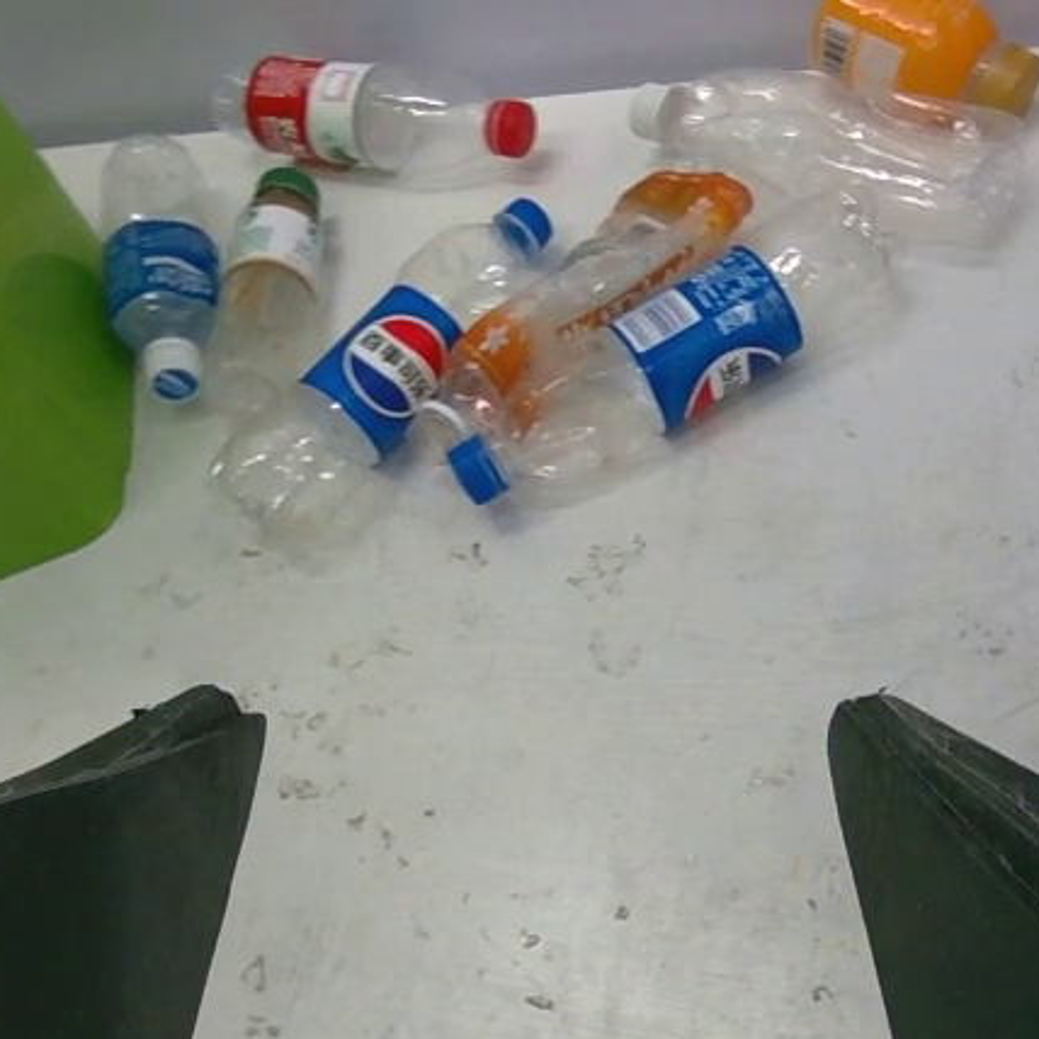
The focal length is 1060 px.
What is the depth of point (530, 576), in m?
0.493
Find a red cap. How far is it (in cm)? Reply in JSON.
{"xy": [506, 122], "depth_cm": 61.0}
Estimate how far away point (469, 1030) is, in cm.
39.5
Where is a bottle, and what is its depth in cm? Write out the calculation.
Pixel: (384, 120)
Opposite edges: (364, 168), (383, 66)
Size in pixels = √((383 - 364)² + (168 - 66)²) = 104 px
True size ≈ 6.0 cm
Depth = focal length · true size / size in pixels = 1060 · 6.0 / 104 = 61.2 cm
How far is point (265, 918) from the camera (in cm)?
43.9
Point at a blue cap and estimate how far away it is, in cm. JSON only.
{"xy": [520, 219], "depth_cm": 57.0}
